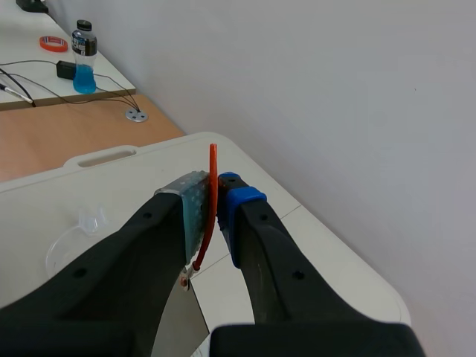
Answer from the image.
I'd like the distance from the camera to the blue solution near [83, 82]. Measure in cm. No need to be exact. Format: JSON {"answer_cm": 95}
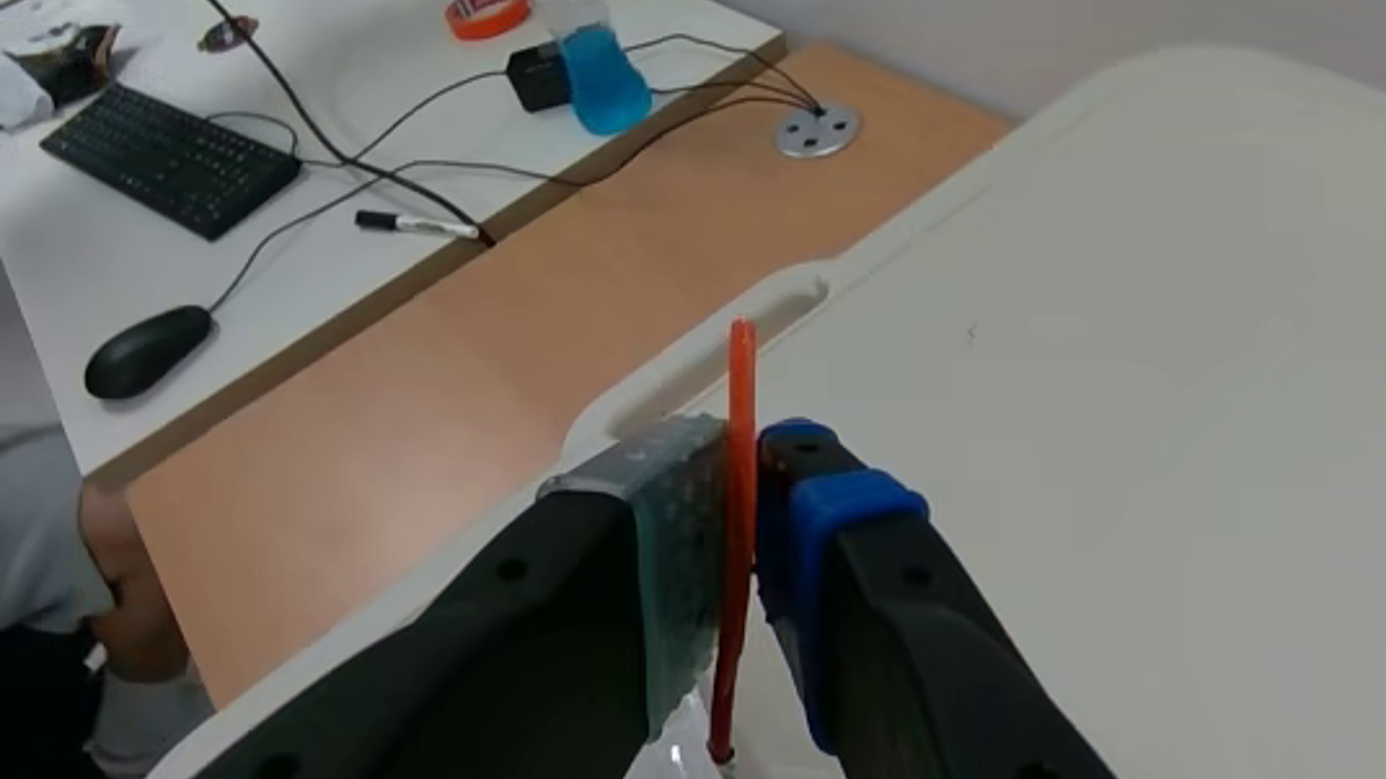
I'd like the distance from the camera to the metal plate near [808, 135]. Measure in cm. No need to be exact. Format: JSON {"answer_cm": 85}
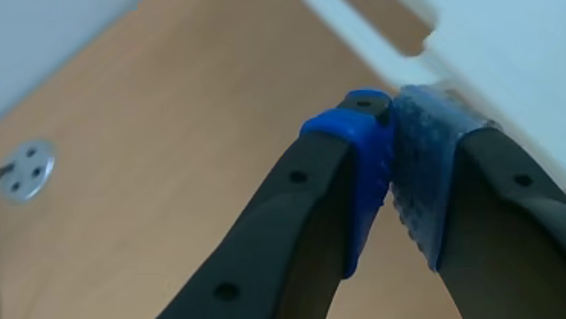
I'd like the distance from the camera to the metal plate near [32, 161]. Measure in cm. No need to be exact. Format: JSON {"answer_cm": 68}
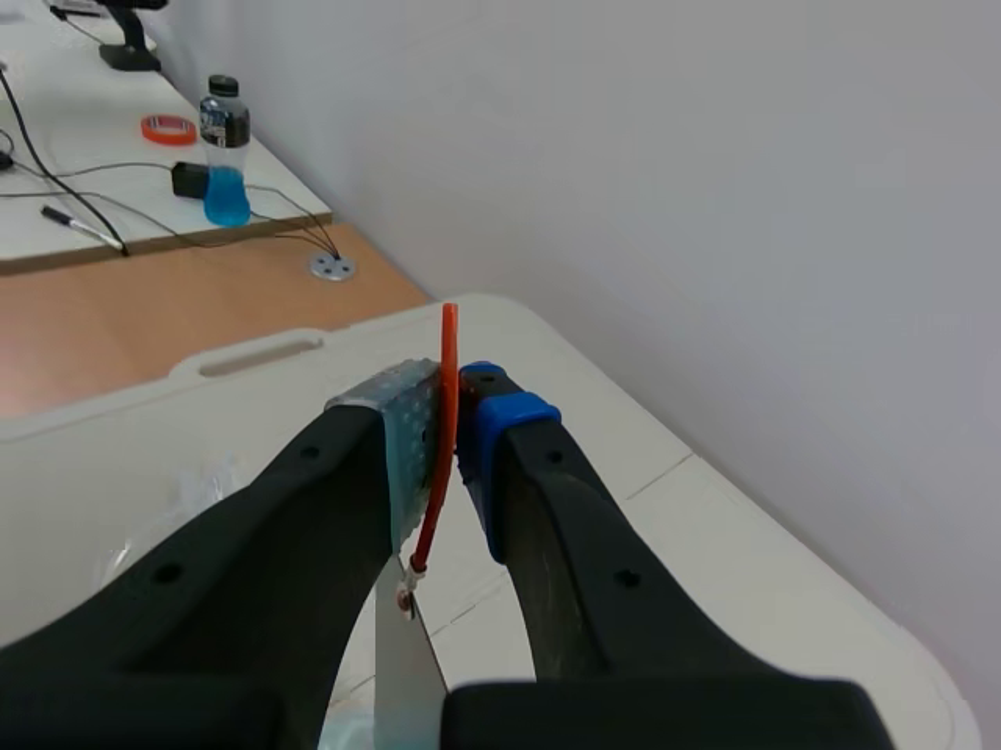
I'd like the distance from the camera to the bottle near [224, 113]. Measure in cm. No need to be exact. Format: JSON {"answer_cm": 87}
